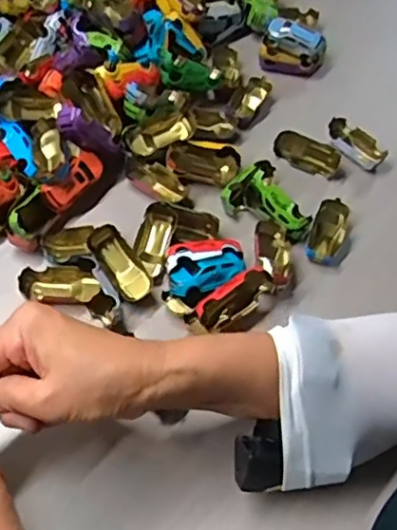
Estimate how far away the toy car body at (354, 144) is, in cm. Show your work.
Edge pixels: (328, 123), (383, 162)
Physical span ≈ 6.7 cm
Span in pixels = sqrt((383 - 328)^2 + (162 - 123)^2) = 67 px
Focal length ≈ 600 px
Distance = focal length * physical span / span in pixels = 600 * 6.7 / 67 = 60.0 cm
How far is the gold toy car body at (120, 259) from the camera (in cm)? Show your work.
Edge pixels: (95, 228), (144, 299)
Physical span ≈ 7.0 cm
Span in pixels = sqrt((144 - 95)^2 + (299 - 228)^2) = 86 px
Distance = focal length * physical span / span in pixels = 600 * 7.0 / 86 = 48.8 cm
